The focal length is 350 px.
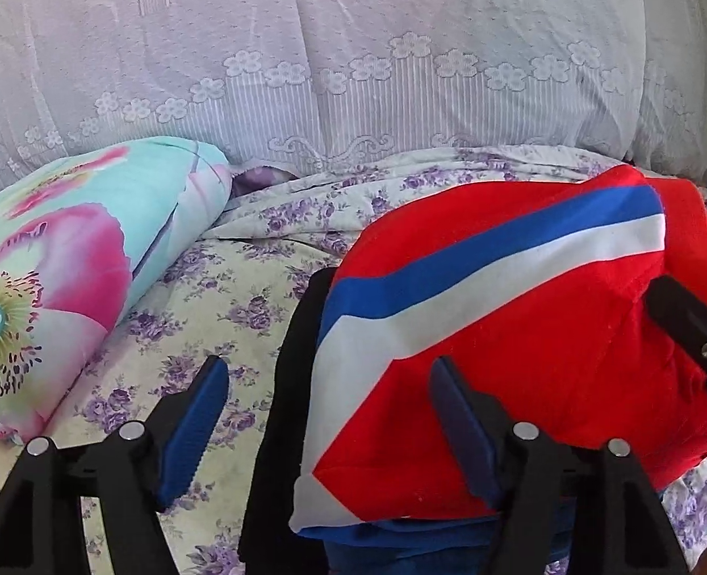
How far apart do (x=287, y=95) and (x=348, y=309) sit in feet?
1.234

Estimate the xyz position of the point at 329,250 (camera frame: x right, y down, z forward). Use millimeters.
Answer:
(-25, -40, 371)

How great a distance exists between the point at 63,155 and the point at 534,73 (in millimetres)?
744

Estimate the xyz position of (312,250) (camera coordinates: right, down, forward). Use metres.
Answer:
(-0.045, -0.040, 0.376)

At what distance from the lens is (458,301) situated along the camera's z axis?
12.6 centimetres

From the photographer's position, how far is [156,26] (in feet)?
1.057

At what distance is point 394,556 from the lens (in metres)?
0.089

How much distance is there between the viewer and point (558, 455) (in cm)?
6.5

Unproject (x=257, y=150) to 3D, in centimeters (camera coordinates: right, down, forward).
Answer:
(-13.1, -19.0, 44.6)

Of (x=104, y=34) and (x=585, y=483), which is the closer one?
(x=585, y=483)

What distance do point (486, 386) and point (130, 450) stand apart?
0.343ft

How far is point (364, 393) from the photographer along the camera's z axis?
11.2cm

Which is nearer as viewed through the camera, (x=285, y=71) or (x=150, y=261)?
(x=150, y=261)

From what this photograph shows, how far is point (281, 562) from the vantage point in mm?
114

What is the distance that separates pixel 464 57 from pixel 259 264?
0.342m

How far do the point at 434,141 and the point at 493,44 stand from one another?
150 millimetres

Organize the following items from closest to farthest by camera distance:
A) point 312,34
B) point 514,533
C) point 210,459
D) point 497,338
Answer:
1. point 514,533
2. point 497,338
3. point 210,459
4. point 312,34

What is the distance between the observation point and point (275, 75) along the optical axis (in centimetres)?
38.2

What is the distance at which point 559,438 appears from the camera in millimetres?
87

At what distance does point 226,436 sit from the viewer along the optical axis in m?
0.209

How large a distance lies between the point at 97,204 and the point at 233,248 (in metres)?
0.174

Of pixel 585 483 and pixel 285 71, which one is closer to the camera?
pixel 585 483

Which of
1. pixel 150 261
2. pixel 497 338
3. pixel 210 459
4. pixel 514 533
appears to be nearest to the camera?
pixel 514 533
